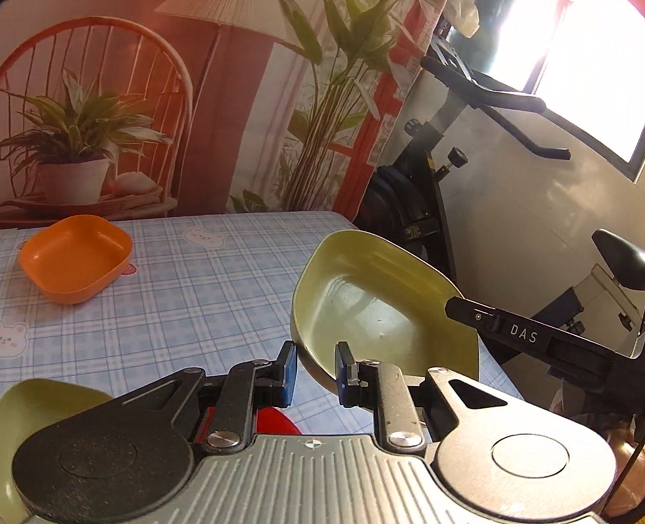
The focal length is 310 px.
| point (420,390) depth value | 8.8 centimetres |
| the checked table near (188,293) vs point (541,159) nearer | the checked table near (188,293) |
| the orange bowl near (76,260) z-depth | 28.3 centimetres |
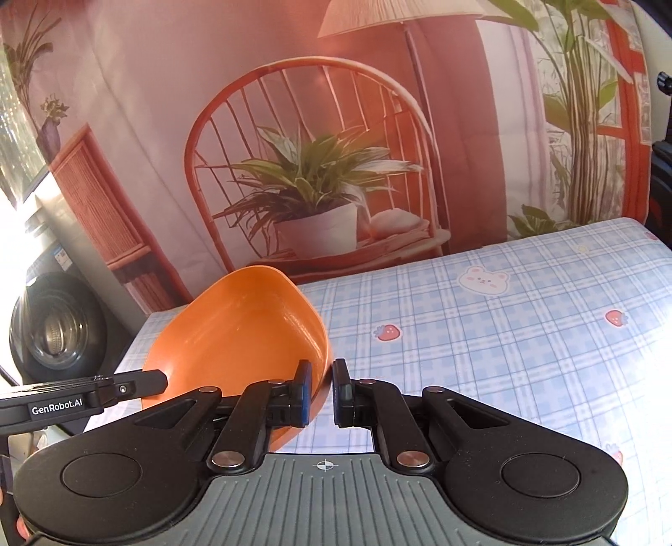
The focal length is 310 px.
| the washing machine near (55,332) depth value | 102.7 centimetres |
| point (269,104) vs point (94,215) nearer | point (269,104) |
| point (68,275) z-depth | 105.4 centimetres |
